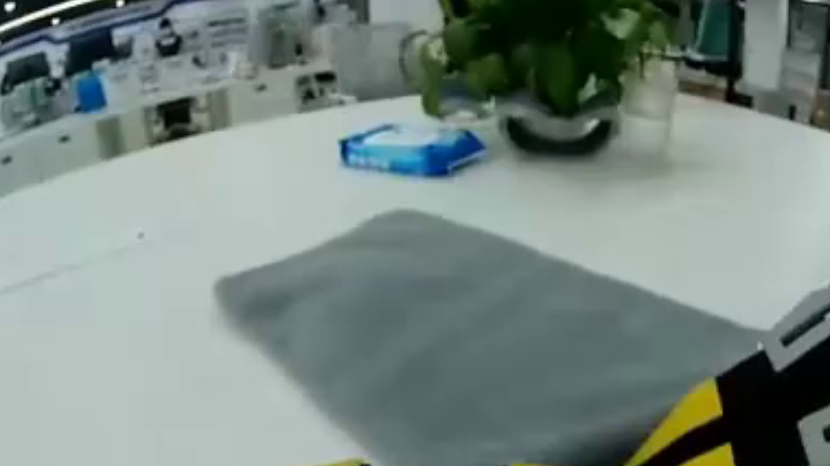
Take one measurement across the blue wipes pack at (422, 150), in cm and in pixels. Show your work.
Real size: about 18.9 cm
Edge pixels: (338, 147), (482, 153)
Apparent size = sqrt((482 - 338)^2 + (153 - 147)^2) = 144 px
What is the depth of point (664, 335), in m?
0.242
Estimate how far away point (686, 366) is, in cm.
21.7
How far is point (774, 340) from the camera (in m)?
0.135
